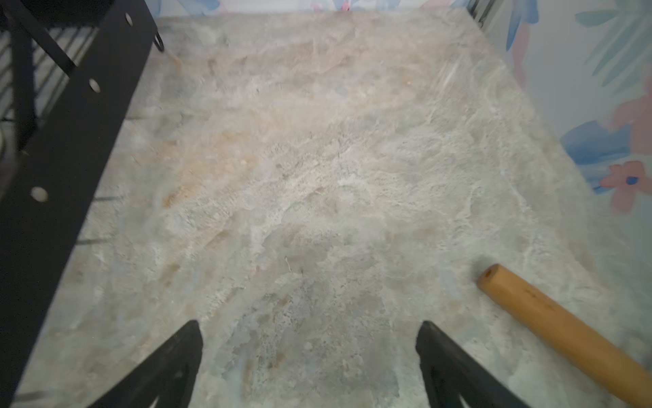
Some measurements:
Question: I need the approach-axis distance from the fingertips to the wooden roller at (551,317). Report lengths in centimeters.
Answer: 4.0 centimeters

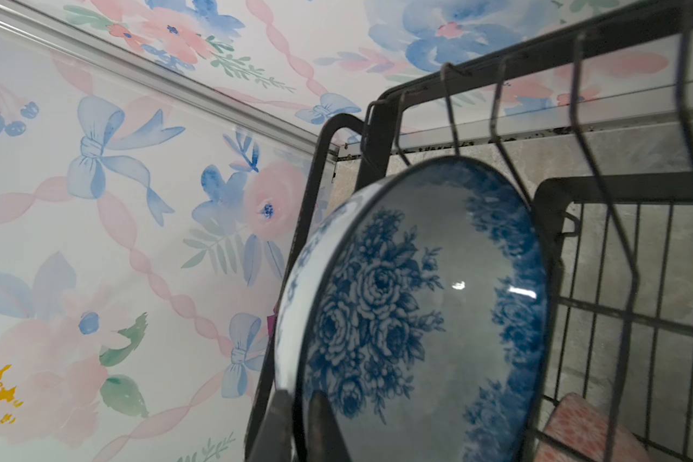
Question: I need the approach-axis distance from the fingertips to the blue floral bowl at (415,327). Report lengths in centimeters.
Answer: 4.4 centimeters

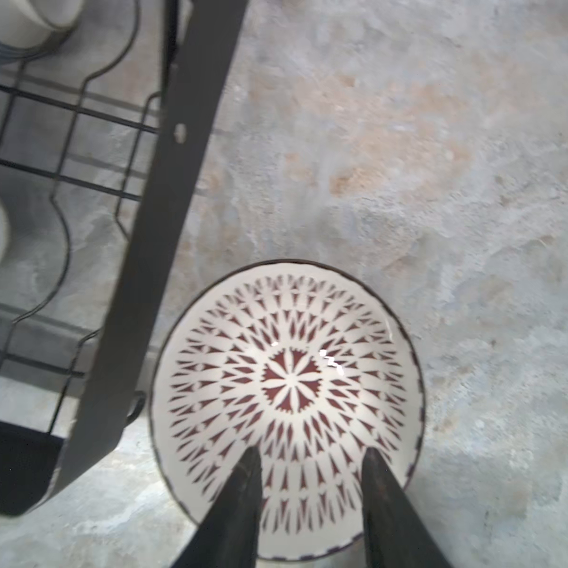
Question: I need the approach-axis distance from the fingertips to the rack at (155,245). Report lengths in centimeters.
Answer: 8.3 centimeters

